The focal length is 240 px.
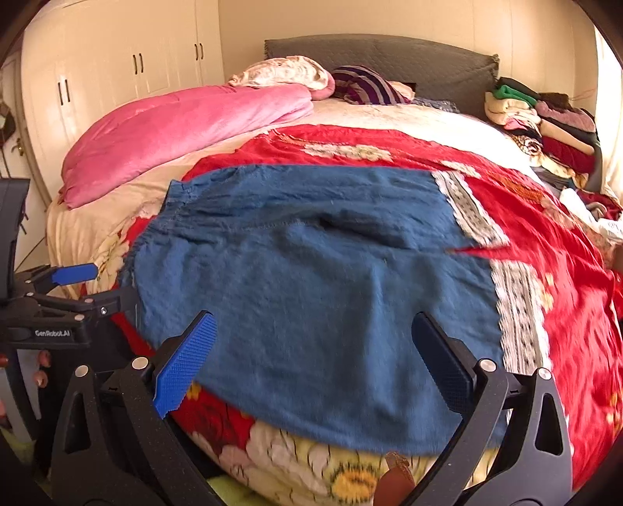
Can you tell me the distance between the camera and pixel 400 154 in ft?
1.65

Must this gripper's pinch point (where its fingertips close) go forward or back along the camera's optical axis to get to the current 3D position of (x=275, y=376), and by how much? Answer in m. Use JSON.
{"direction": "forward", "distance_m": 0.036}

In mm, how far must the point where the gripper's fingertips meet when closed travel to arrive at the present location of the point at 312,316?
70

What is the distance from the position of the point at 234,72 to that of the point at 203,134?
2.38 metres

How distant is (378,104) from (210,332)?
1590 millimetres

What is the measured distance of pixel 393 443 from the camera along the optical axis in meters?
0.12

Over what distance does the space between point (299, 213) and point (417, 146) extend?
482 mm

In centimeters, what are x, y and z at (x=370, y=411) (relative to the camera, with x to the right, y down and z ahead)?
(4.3, 11.5, 13.8)

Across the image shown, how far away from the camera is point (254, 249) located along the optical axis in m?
0.26

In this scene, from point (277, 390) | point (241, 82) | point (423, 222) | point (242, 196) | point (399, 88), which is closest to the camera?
point (277, 390)

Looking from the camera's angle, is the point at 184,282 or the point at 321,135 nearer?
the point at 184,282

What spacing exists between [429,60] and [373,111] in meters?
1.05

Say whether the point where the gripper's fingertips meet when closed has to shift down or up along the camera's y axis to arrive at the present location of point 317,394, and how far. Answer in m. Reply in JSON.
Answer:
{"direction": "down", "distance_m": 0.070}

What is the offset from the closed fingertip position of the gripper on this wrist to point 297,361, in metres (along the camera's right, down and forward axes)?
(-0.011, 0.051, 0.044)

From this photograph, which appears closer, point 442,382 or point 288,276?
point 442,382

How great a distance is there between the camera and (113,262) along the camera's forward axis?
0.888ft

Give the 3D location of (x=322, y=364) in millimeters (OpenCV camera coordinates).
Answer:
(9, 89, 169)

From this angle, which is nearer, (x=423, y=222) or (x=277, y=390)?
(x=277, y=390)

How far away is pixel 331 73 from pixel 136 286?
1841 mm

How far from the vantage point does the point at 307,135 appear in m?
0.61

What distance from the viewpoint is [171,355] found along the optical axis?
0.227 ft

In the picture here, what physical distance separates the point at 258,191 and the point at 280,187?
0.04 m

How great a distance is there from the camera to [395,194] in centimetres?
33.9

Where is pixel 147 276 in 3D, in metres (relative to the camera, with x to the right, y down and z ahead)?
(-0.178, 0.030, 0.218)

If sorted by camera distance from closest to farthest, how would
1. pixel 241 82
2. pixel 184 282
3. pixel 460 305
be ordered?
pixel 460 305 < pixel 184 282 < pixel 241 82

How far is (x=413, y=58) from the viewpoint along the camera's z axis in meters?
1.36

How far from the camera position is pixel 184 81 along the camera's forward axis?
1.85 metres
